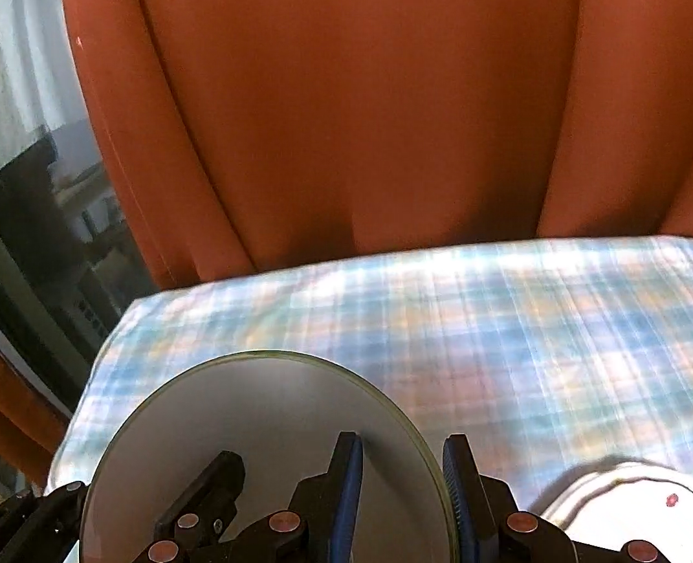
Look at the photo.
Query: Quick one: depth of the cloth at (597, 356)?
(A) 0.756 m
(B) 0.092 m
(C) 0.186 m
(D) 0.375 m
Result: (D)
Query: How much distance separates the camera from pixel (618, 409)?
(A) 0.657 m
(B) 0.318 m
Result: (B)
Query: Where along the depth axis is pixel (430, 525), counting from the camera?
(A) 0.161 m
(B) 0.090 m
Result: (B)
Query: In this image, is pixel (189, 79) over 0.23 m away from the camera?
(A) No
(B) Yes
Result: (B)
Query: Which sits closer to the camera, pixel (536, 537) or pixel (299, 263), in this frame?
(A) pixel (299, 263)
(B) pixel (536, 537)
Result: (B)
Query: How much more distant than pixel (288, 369) is pixel (92, 464)?
(A) 0.084 m
(B) 0.175 m
(C) 0.122 m
(D) 0.253 m
Result: (D)
Query: Between the cloth at (597, 356) and pixel (288, 369), how far is it?
(A) 0.550 m
(B) 0.274 m
(C) 0.388 m
(D) 0.193 m
Result: (C)
